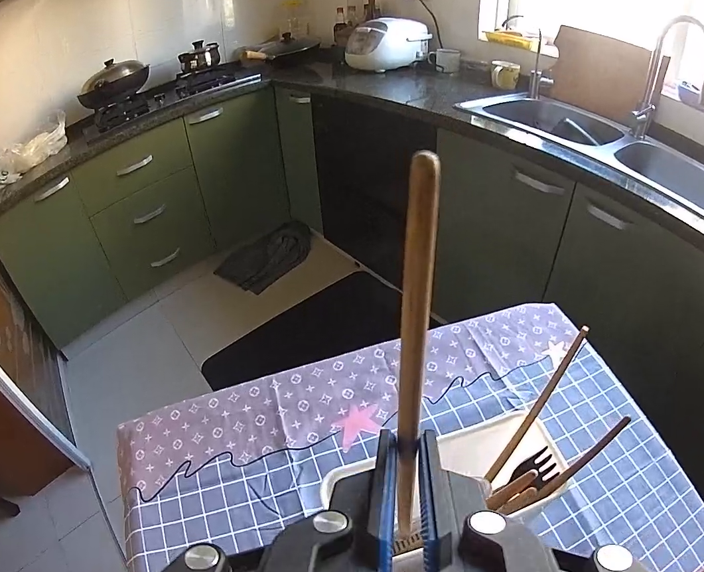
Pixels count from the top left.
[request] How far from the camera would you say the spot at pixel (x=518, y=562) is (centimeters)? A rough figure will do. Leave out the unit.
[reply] 6
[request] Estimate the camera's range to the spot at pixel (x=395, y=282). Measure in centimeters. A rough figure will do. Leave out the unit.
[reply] 155
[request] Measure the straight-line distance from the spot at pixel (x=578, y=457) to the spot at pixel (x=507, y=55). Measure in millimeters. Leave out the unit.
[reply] 1406
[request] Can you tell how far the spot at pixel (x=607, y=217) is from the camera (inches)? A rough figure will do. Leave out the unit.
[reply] 28
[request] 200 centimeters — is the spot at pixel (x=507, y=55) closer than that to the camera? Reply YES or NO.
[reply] YES
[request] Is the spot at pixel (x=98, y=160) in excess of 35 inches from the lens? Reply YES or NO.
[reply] YES
